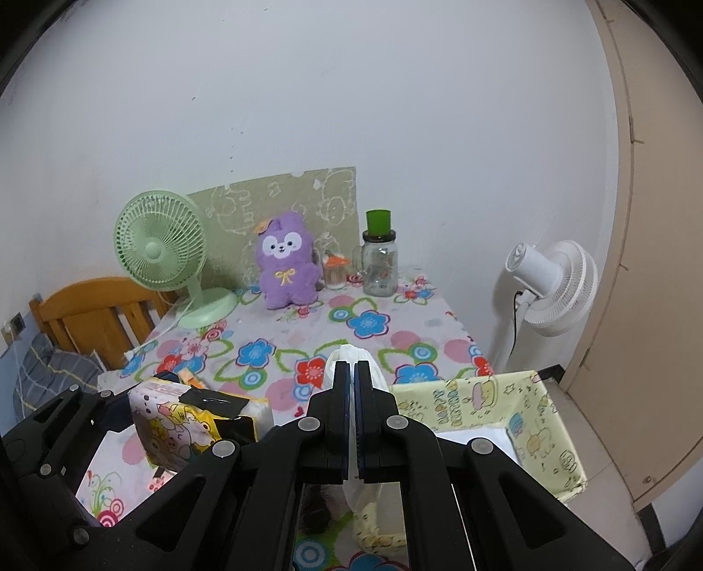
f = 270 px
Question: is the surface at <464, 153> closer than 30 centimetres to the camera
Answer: no

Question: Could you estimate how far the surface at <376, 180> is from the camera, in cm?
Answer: 61.9

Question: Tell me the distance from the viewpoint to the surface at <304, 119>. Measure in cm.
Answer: 52.7

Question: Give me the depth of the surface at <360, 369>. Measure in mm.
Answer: 115

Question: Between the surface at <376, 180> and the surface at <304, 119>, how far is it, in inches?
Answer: 9.2

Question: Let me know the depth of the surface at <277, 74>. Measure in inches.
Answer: 17.9

